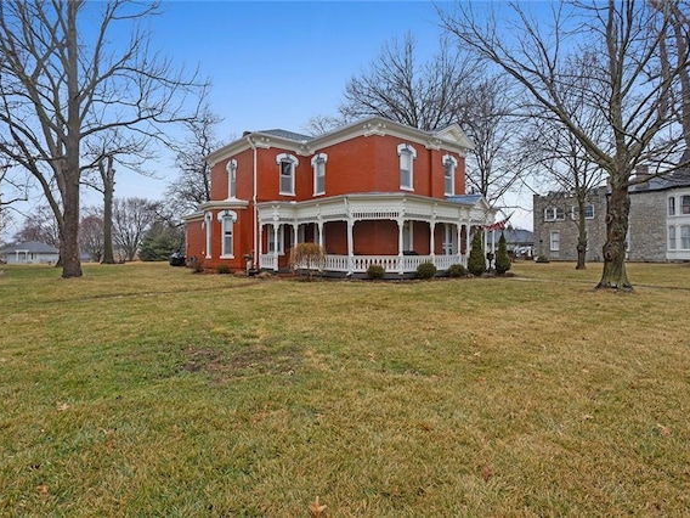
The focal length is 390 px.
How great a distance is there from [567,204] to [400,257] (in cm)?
2257

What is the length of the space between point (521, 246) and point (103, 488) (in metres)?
67.0

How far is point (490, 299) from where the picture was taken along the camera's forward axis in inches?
423

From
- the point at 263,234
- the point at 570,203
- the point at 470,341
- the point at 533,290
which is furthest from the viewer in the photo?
the point at 570,203

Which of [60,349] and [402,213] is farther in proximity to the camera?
[402,213]

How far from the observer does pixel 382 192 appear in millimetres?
17499

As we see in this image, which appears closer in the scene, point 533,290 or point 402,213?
point 533,290

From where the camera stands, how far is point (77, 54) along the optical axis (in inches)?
655

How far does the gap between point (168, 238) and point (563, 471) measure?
4330 centimetres

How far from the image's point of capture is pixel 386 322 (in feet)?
24.7

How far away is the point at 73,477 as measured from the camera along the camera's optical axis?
251cm

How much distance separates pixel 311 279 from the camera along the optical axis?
52.2 feet

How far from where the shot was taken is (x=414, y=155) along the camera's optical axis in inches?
764

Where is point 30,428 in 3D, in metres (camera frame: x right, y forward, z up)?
(-2.61, 3.12, -1.41)

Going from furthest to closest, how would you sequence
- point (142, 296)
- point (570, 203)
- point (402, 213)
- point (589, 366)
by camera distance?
point (570, 203)
point (402, 213)
point (142, 296)
point (589, 366)

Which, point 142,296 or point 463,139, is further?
point 463,139

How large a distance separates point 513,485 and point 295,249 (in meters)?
14.1

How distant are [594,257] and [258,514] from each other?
44099mm

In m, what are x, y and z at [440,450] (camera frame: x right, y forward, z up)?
(0.72, 2.96, -1.45)

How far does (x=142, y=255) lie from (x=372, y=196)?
3331cm

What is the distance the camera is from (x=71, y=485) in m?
2.44

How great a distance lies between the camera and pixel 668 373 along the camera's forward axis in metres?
4.83

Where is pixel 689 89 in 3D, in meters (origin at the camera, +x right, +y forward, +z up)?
(9.89, 11.53, 4.87)
